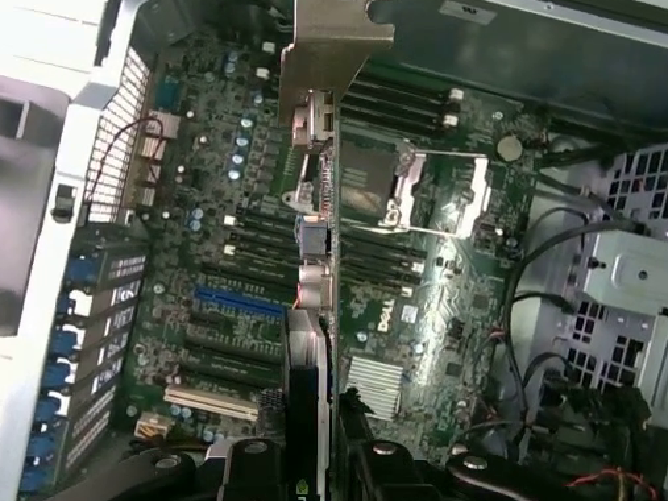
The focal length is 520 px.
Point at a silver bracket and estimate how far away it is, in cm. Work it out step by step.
Position in the image: (637, 273)
Opposite edges: (643, 312), (658, 240)
Span in pixels = sqrt((658 - 643)^2 + (312 - 240)^2) = 74 px
Real span: about 4.8 cm
Distance = focal length * real span / span in pixels = 520 * 4.8 / 74 = 33.7 cm
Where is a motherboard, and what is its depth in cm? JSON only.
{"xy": [215, 191], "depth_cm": 40.5}
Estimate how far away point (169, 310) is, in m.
0.411
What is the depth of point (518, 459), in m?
0.399
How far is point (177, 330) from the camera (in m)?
0.412
